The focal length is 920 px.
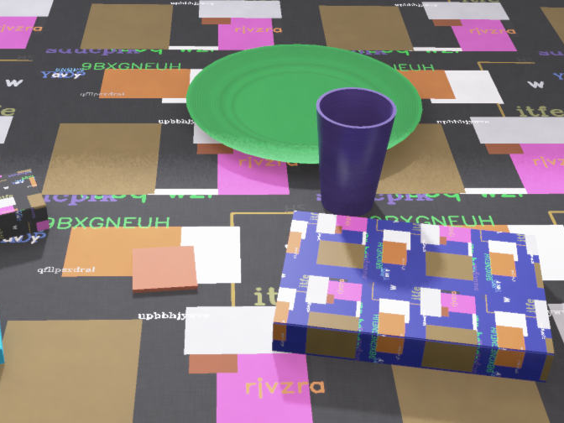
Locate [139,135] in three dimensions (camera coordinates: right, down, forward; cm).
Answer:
(-15.5, -8.3, 100.1)

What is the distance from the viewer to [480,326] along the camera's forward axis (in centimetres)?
73.5

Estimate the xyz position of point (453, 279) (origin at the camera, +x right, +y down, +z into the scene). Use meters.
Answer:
(0.145, 0.057, 0.780)

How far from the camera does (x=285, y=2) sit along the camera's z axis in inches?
50.80

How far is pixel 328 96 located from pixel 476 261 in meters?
0.209

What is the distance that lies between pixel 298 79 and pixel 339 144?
0.285 meters

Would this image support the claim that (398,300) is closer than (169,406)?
No

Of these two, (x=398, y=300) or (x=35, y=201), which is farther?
(x=35, y=201)

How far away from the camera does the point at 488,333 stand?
72.8cm

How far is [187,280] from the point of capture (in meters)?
0.807

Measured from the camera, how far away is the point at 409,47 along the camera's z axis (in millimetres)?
1193

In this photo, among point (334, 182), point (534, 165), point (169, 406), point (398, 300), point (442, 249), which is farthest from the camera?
point (534, 165)

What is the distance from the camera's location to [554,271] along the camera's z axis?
0.842 meters

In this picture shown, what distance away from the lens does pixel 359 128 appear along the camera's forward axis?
82.3cm

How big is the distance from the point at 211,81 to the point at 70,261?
0.334 m

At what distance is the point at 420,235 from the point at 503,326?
4.95 inches

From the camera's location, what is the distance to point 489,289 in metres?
0.771
